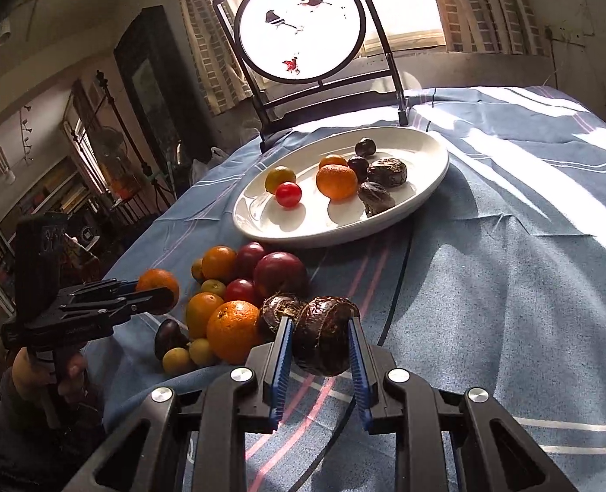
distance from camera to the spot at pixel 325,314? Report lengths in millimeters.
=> Looks like 116 millimeters.
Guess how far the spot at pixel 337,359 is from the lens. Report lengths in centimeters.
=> Looks like 11.2 centimeters.
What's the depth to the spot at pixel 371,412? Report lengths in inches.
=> That's 2.5 inches.
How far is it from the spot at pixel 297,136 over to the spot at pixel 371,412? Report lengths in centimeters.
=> approx 61.1 centimeters
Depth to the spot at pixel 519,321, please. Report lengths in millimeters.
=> Maybe 116 millimeters.
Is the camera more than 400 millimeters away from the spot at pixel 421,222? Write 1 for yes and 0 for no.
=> 0
